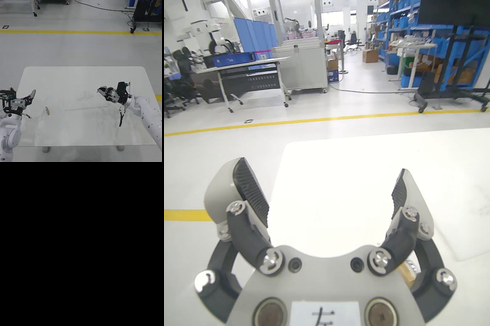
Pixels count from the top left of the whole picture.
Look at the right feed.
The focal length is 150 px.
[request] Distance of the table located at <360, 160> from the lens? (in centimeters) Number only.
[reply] 43
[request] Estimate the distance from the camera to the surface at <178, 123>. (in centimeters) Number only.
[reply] 255
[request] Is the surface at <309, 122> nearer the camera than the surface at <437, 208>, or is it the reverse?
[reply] surface at <437, 208>
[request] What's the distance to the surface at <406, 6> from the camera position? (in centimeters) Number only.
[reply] 292
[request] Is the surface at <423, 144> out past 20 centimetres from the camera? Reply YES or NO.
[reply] YES
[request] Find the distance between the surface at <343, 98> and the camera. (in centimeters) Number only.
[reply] 273
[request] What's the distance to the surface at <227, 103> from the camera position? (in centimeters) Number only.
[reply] 265
